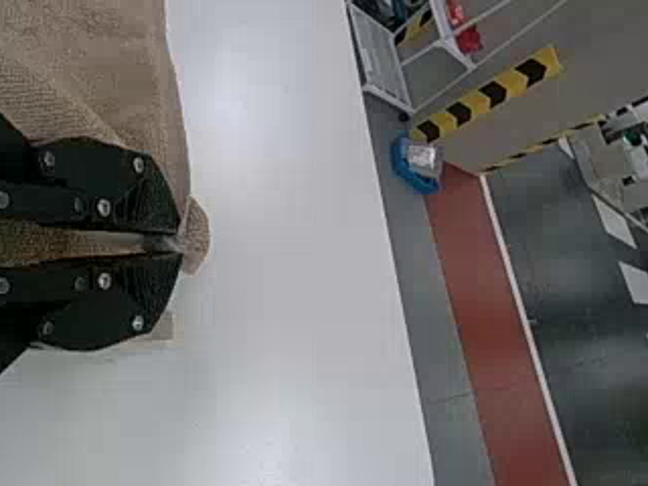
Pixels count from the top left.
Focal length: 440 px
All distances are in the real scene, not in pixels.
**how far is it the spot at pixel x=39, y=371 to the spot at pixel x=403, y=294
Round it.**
1.7 m

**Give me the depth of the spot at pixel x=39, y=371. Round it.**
0.2 m

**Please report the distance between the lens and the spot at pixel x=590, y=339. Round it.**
3.6 m

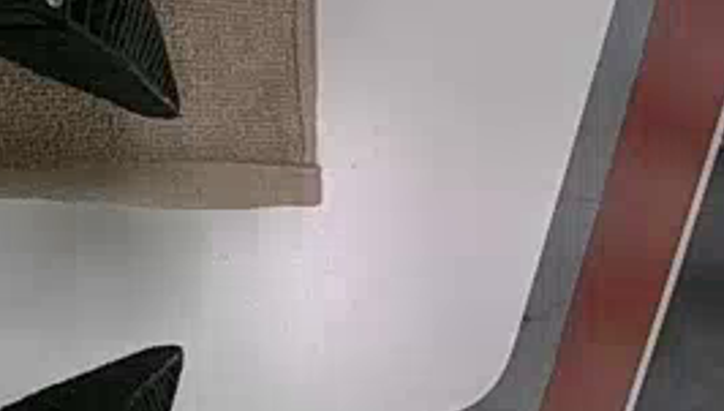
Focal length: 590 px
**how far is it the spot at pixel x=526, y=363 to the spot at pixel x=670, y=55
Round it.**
1.2 m

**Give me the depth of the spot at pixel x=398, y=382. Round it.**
0.3 m

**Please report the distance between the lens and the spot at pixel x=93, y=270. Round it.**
0.2 m

